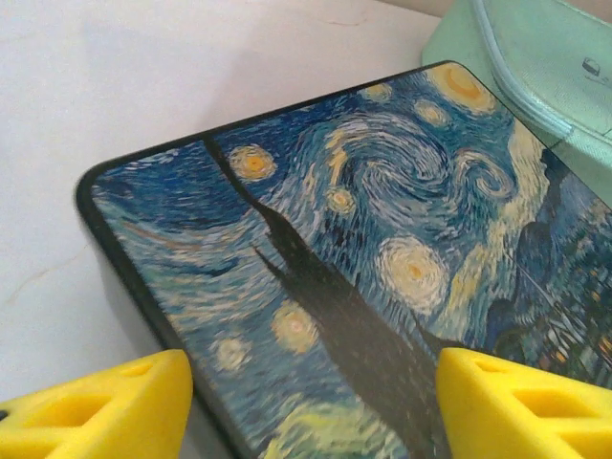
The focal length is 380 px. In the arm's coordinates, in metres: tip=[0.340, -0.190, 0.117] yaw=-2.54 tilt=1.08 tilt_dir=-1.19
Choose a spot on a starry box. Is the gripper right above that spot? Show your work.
Starry box: at (363, 239)
Where the gripper would land: (291, 382)
Error right in the picture ≈ 0.027 m
Error up in the picture ≈ 0.052 m
Picture right, in the arm's axes = (cos(yaw), sin(yaw)) = (cos(-2.54), sin(-2.54)) = (-0.824, -0.566)
Picture up, in the arm's axes = (-sin(yaw), cos(yaw)) = (0.566, -0.824)
Move = error right × picture right + error up × picture up = 0.027 × (-0.824, -0.566) + 0.052 × (0.566, -0.824) = (0.007, -0.058) m
New position = tip + move = (0.340, -0.190) + (0.007, -0.058) = (0.347, -0.248) m
Distance to move = √(0.007² + (-0.058)²) = 0.058 m
Lined up (within 0.02 m)? 0.058 ≥ 0.02, so no
